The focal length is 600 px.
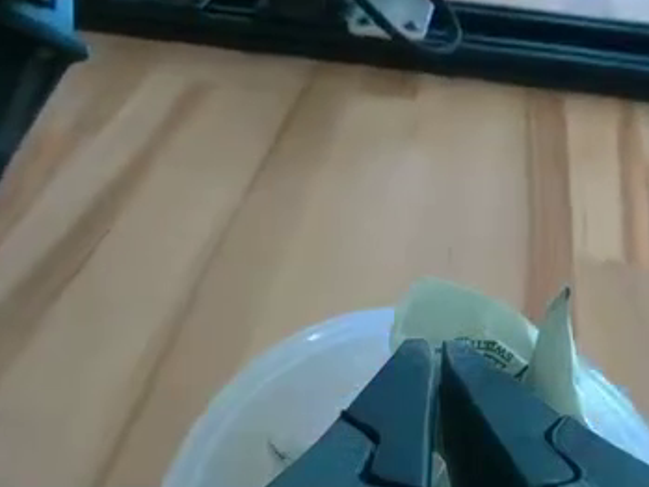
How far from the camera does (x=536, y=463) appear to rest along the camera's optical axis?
0.200 ft

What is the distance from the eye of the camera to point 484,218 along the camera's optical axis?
0.974 feet

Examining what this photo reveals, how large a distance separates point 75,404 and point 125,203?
4.51 inches

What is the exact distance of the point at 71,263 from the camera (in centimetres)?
28.5

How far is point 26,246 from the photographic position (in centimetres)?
29.4

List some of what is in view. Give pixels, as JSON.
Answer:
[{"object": "sachet", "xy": [497, 352]}]

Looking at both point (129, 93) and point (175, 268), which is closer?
point (175, 268)

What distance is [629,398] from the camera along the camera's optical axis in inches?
8.64

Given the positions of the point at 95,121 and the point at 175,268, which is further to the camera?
the point at 95,121

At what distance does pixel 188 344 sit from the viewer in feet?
0.817

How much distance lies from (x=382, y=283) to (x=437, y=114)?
0.469ft

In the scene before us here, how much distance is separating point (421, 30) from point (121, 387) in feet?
0.926

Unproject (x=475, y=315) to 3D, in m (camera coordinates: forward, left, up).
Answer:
(0.122, -0.031, -0.015)

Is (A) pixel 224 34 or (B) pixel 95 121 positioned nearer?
(B) pixel 95 121

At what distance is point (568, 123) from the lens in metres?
0.355

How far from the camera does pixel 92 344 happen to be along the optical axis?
0.251 metres

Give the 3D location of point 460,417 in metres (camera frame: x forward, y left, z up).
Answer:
(0.085, -0.020, -0.025)
